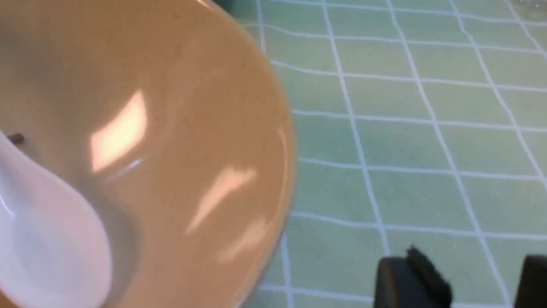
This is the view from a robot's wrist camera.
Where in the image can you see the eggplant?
No eggplant in view.
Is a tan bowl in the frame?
Yes.
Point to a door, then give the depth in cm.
Door not visible.
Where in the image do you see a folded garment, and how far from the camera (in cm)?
Not found.
